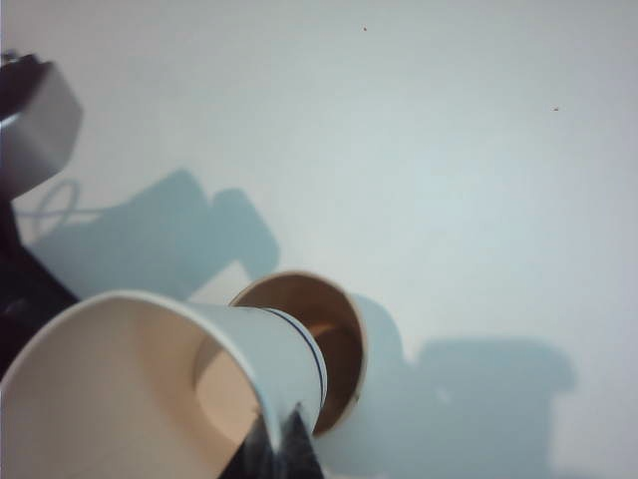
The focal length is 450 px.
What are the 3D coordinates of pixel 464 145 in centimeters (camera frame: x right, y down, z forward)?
(10.3, -6.9, 33.7)

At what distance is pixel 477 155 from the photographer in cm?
33.2

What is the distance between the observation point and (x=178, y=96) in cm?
40.2

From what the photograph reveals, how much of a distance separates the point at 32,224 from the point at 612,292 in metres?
0.44

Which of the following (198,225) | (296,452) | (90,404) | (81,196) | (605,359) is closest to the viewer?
(296,452)

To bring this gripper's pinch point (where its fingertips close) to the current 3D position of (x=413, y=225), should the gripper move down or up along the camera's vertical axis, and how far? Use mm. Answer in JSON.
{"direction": "up", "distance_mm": 46}

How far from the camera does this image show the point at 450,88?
1.168 feet

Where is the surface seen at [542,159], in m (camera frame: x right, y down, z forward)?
(0.154, -0.056, 0.322)

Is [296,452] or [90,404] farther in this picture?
[90,404]

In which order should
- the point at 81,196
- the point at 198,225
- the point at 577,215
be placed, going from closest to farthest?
the point at 577,215 → the point at 198,225 → the point at 81,196

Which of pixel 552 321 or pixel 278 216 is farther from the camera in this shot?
pixel 278 216

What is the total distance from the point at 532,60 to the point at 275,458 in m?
0.36

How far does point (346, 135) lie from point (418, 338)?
0.17 metres

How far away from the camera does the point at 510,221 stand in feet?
1.02

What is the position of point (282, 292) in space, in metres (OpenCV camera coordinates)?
(-0.023, 0.029, 0.243)

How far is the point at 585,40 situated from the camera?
1.147ft

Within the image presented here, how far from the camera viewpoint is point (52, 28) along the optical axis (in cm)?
46.3

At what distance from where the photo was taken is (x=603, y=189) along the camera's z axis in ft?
1.01

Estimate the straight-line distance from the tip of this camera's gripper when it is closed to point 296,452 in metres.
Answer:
0.02

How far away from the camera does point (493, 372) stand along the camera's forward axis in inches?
11.02

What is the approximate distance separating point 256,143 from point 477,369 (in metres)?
0.24

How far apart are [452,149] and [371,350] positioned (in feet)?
0.52

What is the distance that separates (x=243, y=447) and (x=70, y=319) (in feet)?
0.21

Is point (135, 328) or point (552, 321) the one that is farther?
point (552, 321)

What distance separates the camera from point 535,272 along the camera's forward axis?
29.6 centimetres

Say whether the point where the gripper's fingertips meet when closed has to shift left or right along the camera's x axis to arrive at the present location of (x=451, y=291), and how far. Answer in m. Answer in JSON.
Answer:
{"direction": "right", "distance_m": 0.093}

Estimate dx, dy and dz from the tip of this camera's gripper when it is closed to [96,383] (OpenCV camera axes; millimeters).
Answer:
(-57, 5, 36)
